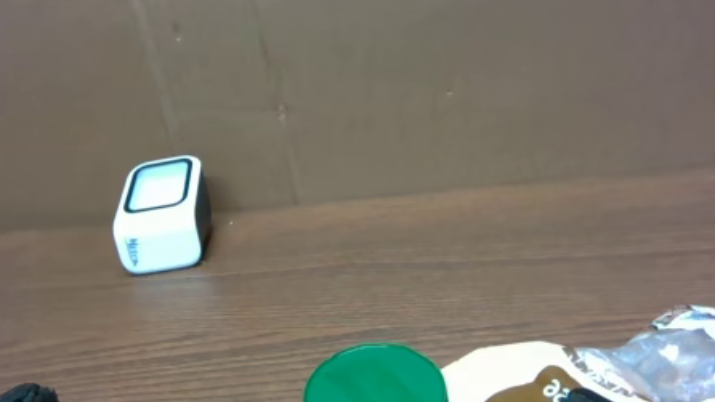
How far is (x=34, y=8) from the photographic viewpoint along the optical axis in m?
0.587

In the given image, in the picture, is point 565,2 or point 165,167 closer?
point 565,2

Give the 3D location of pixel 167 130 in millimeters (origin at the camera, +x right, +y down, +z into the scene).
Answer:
(-238, -88, 634)

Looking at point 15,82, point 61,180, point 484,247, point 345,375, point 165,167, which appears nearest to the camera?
point 345,375

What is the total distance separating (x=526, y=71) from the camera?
0.559 m

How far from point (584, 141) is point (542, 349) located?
0.354 meters

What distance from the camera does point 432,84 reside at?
1.886ft

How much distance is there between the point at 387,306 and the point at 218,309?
0.153m

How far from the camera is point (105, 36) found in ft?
1.940

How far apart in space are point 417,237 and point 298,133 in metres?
0.194

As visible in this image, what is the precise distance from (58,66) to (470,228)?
525 mm

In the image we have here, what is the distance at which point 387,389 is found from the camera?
23.1 cm

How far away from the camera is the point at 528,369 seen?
282mm

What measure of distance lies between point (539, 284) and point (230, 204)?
397 mm

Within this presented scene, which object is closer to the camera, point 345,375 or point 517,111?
point 345,375

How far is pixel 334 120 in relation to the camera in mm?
605

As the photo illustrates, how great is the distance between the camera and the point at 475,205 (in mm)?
577

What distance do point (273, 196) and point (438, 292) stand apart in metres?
0.290

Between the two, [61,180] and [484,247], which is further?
[61,180]

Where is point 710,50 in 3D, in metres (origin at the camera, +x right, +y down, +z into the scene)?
(0.337, -0.144, 0.534)

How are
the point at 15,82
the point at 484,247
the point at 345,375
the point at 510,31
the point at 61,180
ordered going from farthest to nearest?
the point at 61,180 > the point at 15,82 > the point at 510,31 > the point at 484,247 > the point at 345,375

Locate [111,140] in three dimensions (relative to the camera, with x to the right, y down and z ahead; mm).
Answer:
(-319, -79, 649)

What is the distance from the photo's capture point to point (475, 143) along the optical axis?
0.597 meters
